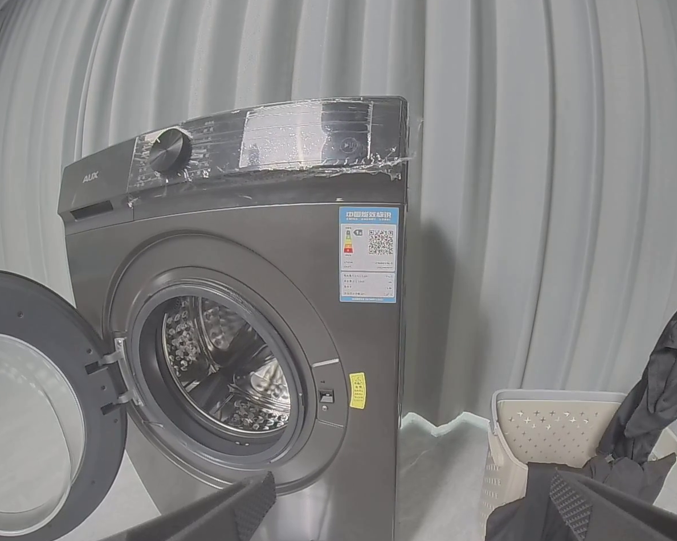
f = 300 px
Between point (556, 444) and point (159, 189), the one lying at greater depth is point (556, 444).
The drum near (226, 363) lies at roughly 31.1 inches from the camera.
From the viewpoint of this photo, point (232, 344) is 30.5 inches away.
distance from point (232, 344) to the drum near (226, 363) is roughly 2.6 inches
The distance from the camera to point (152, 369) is 19.9 inches.
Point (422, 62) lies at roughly 32.3 inches from the camera.
